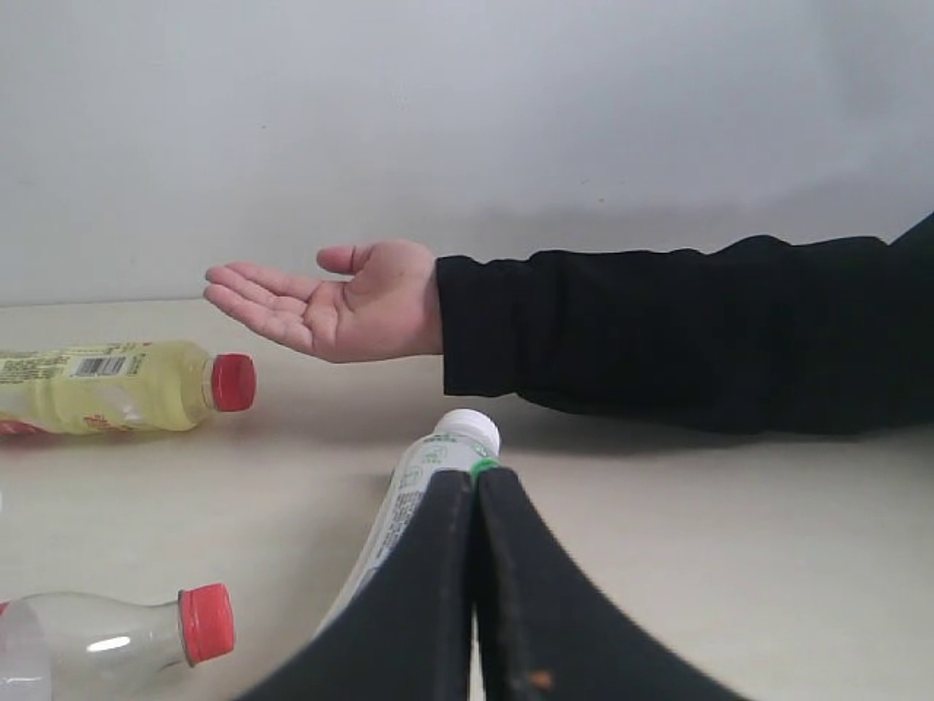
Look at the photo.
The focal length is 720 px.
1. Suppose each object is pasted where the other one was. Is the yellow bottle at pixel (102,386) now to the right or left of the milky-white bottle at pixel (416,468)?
right
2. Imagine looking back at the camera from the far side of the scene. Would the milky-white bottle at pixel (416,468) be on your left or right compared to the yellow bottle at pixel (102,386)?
left
